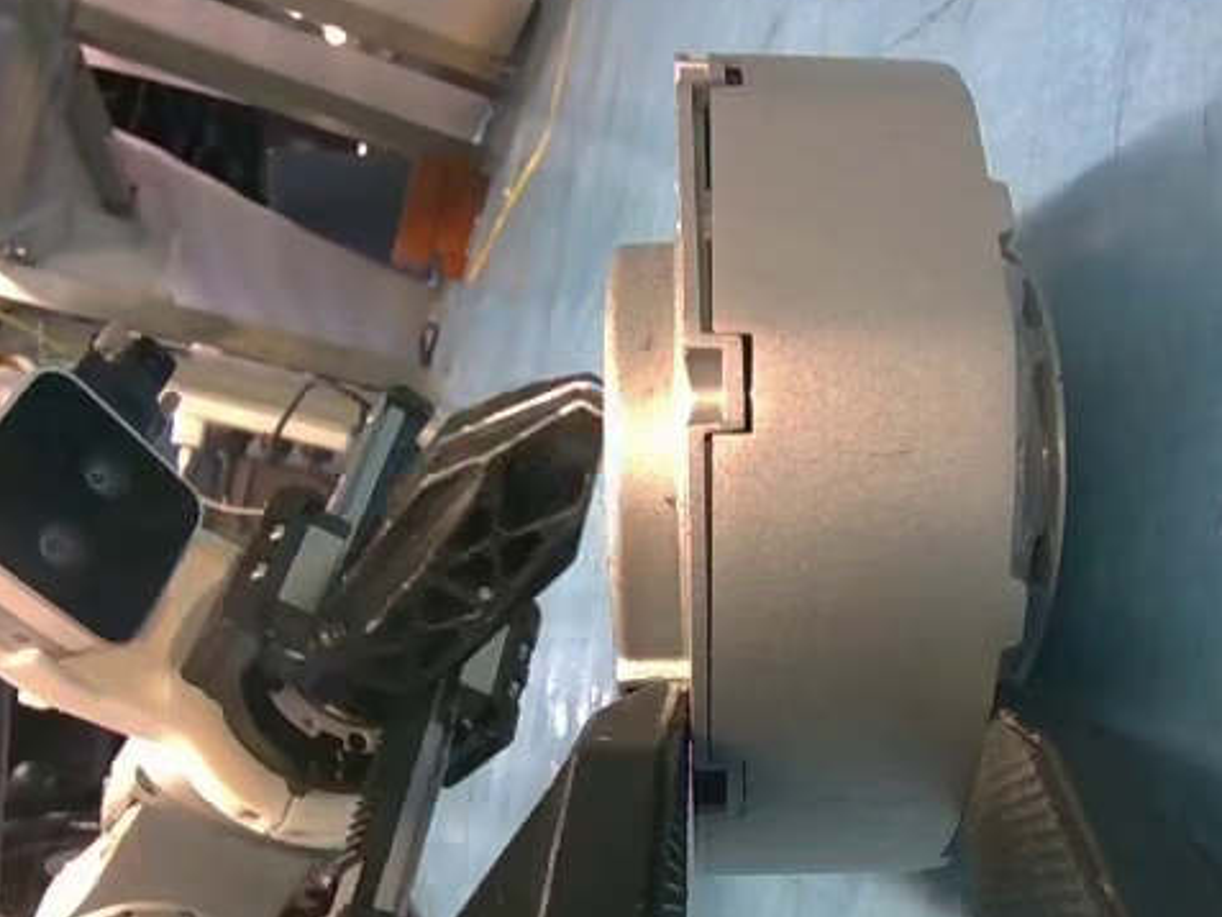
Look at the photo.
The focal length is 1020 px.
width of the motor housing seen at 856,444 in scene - 4.3cm
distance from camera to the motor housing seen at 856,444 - 8.1cm
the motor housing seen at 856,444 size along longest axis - 8.0cm
